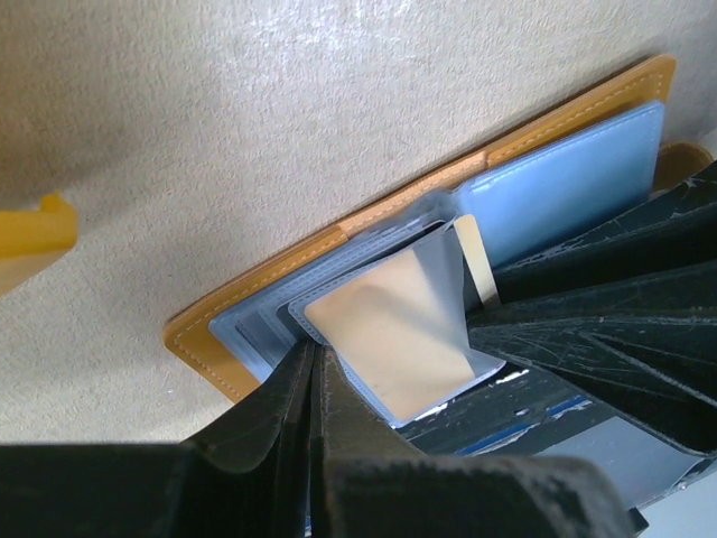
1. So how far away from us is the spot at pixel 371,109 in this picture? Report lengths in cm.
The estimated depth of the spot at pixel 371,109 from the camera is 11.2 centimetres.
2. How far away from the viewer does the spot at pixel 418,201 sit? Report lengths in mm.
The distance between the lens and the spot at pixel 418,201 is 134 millimetres.
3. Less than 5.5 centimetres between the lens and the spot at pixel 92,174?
no
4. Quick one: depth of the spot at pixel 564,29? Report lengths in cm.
Measured from the camera, the spot at pixel 564,29 is 12.0 centimetres away.
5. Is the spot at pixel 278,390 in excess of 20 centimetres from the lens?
no
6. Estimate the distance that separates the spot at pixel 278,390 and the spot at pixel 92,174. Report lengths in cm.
The spot at pixel 92,174 lies at a distance from the spot at pixel 278,390 of about 5.8 centimetres.
